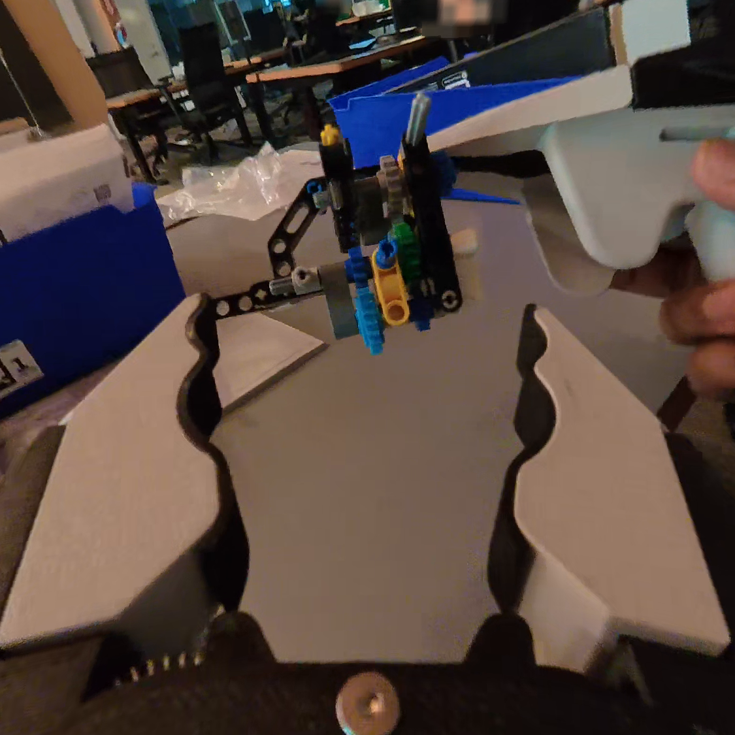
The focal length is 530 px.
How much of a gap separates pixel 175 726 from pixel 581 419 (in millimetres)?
72

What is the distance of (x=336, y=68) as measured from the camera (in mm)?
2179

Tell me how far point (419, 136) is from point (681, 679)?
13.5cm

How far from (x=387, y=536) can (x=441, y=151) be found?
14.6cm

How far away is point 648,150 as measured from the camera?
15.9 cm

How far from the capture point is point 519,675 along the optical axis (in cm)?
5.3

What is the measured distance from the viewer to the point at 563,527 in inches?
2.85

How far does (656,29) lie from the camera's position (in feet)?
1.23

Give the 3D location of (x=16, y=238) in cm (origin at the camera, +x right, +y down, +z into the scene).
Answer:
(-21.3, -7.9, 32.2)

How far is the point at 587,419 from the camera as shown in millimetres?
90

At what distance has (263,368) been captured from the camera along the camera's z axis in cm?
33.0

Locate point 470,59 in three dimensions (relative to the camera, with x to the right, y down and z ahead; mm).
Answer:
(94, -282, 466)

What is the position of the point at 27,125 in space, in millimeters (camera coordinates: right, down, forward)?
(-296, -212, 457)

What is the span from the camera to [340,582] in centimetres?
20.3

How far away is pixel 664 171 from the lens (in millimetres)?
159
